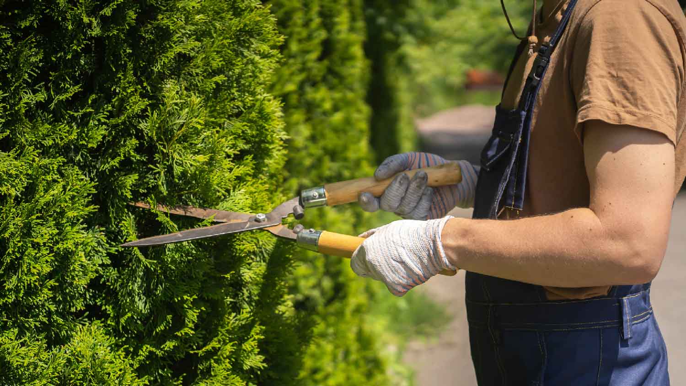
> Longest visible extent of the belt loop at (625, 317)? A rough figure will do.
It's about 6 cm long.
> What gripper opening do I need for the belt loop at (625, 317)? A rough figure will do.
It measures about 1 cm.
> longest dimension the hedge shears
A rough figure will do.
50 cm or so.
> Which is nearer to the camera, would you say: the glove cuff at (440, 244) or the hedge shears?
The glove cuff is nearer.
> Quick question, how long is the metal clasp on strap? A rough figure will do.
I'd guess 6 cm.
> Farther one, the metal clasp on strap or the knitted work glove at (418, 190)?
I'd go with the knitted work glove.
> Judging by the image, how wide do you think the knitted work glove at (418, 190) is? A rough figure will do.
Something like 11 cm.
